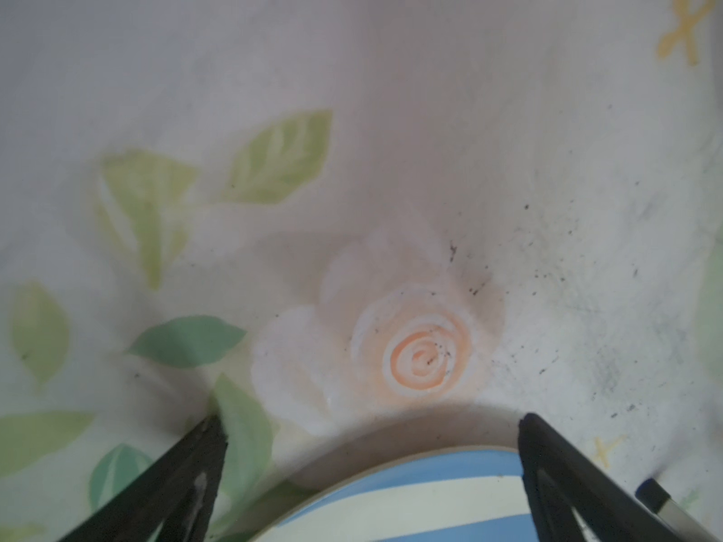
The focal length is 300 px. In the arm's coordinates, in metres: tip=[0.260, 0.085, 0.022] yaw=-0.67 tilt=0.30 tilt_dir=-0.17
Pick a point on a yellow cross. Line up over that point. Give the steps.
Yellow cross: at (683, 32)
Going straight down, the gripper lands at: (359, 400)
Error right in the image ≈ 0.109 m
Error up in the image ≈ 0.112 m
Image right, in the arm's axes = (cos(yaw), sin(yaw)) = (cos(-0.67), sin(-0.67)) = (0.784, -0.621)
Image up, in the arm's axes = (-sin(yaw), cos(yaw)) = (0.621, 0.784)
Move = error right × image right + error up × image up = 0.109 × (0.784, -0.621) + 0.112 × (0.621, 0.784) = (0.155, 0.020) m
Goal = tip + move = (0.260, 0.085) + (0.155, 0.020) = (0.415, 0.105) m
Distance to move = √(0.155² + 0.020²) = 0.156 m
Already lined up (within 0.02 m)? 0.156 ≥ 0.02, so no
